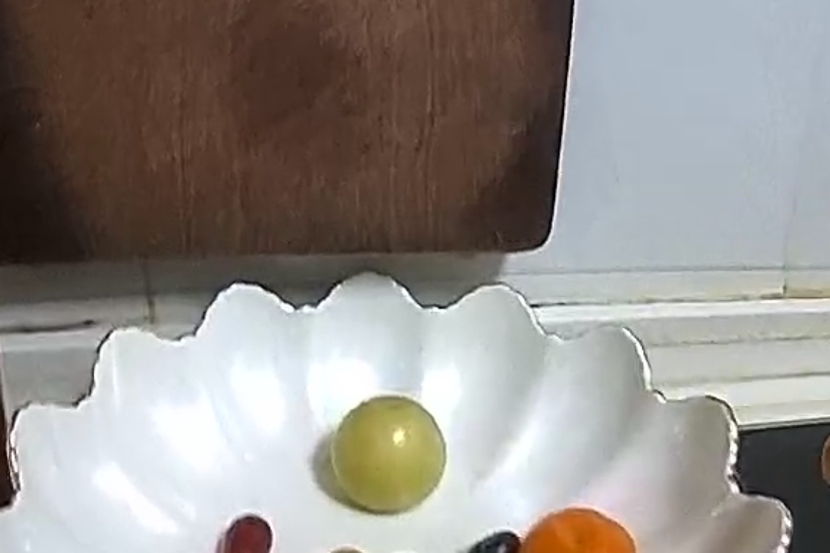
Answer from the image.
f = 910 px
| object width the green fruit at column 388, row 452 | 48 mm |
